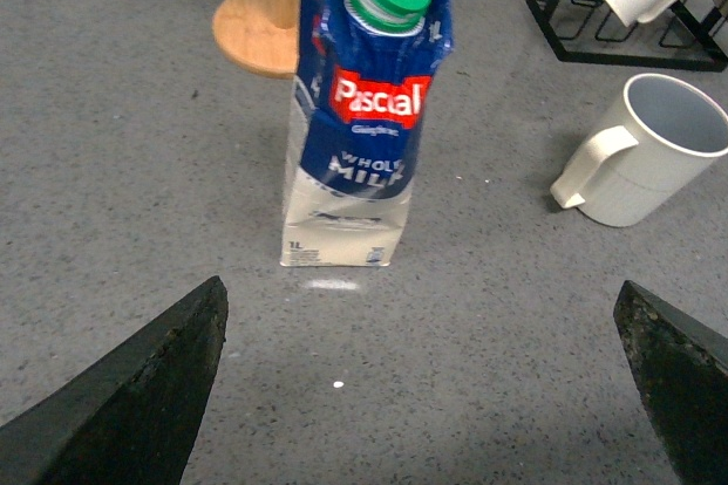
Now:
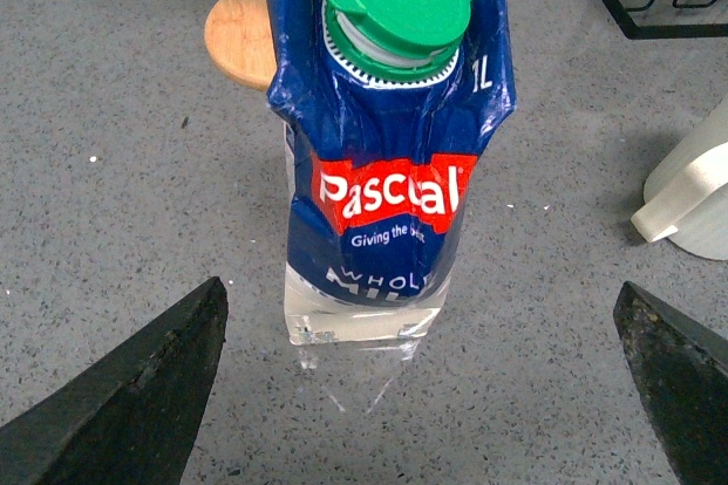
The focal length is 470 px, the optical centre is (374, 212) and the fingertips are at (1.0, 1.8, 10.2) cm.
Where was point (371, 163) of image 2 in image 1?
[368, 80]
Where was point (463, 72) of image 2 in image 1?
[424, 32]
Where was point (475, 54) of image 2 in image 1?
[431, 21]
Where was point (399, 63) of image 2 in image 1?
[389, 20]
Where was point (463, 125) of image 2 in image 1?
[423, 59]
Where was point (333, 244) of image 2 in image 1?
[340, 133]
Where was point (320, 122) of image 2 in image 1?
[343, 47]
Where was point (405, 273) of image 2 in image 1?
[383, 159]
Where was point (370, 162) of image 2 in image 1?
[368, 79]
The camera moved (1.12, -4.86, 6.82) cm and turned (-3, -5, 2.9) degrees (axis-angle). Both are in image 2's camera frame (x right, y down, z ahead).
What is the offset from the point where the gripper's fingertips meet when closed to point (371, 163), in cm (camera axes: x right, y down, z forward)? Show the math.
In image 1: (368, 80)
Lens distortion: small
Corrected for the turn = (368, 80) rotated by (3, 5, -2.9) degrees = (402, 52)
Disparity in y = 52 - 163 = -111 px
Pixels from centre = 52 - 212 = -160 px
Depth = (focal length × move down - pixels from centre × move ahead) / disparity = (470 × (-4.86) - (-160) × 6.82) / (-111) = (-2284.2 - (-1091.2)) / (-111) = -1193 / (-111) = 10.7 cm
Right of the camera = (x - centre x) × depth / focal length = (371 - 374) × 10.7 / 470 = -0.1 cm
Down from the camera = (y - centre y) × depth / focal length = (163 - 212) × 10.7 / 470 = -1.1 cm
Offset = (right, down, depth) - fingertips = (-0.1, -1.1, 10.7) - (1.0, 1.8, 10.2) = (-1.1, -2.9, 0.5) cm
Between the fingers? no
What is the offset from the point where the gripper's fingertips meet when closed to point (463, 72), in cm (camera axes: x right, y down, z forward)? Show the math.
In image 1: (424, 32)
Lens distortion: small
Corrected for the turn = (424, 32) rotated by (3, 5, -2.9) degrees = (457, -3)
Disparity in y = -3 - 72 = -75 px
Pixels from centre = -3 - 212 = -215 px
Depth = (focal length × move down - pixels from centre × move ahead) / disparity = (470 × (-4.86) - (-215) × 6.82) / (-75) = (-2284.2 - (-1466.3)) / (-75) = -817.9 / (-75) = 10.9 cm
Right of the camera = (x - centre x) × depth / focal length = (463 - 374) × 10.9 / 470 = 2.1 cm
Down from the camera = (y - centre y) × depth / focal length = (72 - 212) × 10.9 / 470 = -3.2 cm
Offset = (right, down, depth) - fingertips = (2.1, -3.2, 10.9) - (1.0, 1.8, 10.2) = (1.1, -5.0, 0.7) cm
Between the fingers? no
